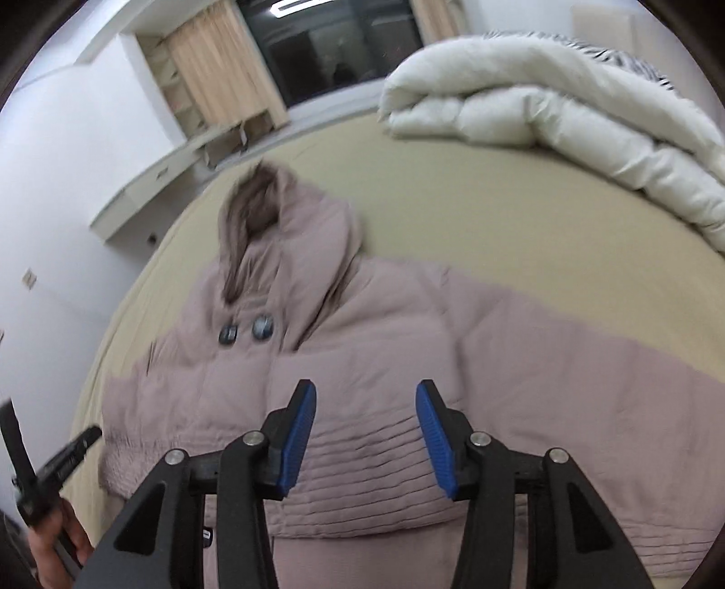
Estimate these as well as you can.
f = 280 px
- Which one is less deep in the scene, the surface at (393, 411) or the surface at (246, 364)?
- The surface at (393, 411) is the nearer one.
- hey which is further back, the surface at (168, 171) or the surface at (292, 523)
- The more distant is the surface at (168, 171).
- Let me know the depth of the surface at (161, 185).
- About 127 cm from the camera.
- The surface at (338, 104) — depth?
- Its depth is about 196 cm.
